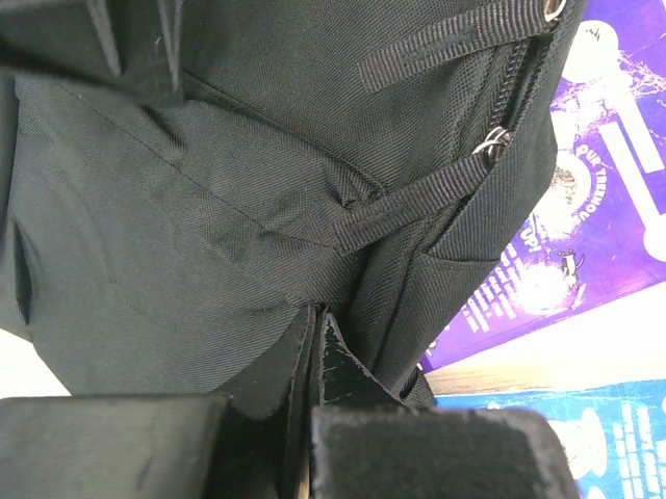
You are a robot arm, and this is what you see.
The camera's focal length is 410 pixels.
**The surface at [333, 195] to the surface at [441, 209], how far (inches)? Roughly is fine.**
2 in

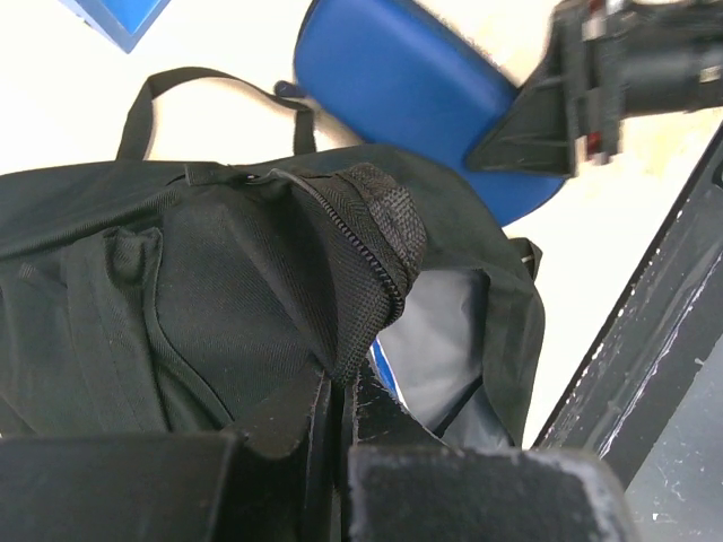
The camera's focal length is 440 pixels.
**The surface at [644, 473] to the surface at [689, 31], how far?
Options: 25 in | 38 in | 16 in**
16 in

